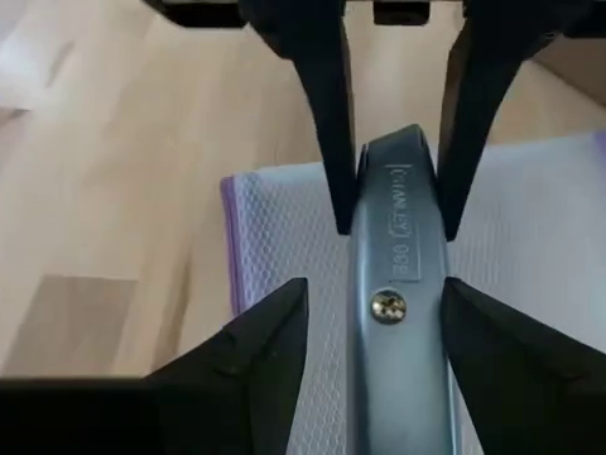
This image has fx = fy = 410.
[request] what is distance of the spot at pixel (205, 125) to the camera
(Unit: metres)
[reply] About 0.247 metres.
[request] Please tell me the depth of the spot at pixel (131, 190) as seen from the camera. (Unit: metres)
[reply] About 0.224 metres.
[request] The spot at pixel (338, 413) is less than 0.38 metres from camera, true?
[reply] Yes.
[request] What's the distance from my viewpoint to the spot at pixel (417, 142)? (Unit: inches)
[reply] About 5.4 inches.
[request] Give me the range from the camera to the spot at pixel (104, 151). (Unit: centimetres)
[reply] About 23.8 centimetres.
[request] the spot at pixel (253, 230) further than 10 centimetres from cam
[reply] Yes.
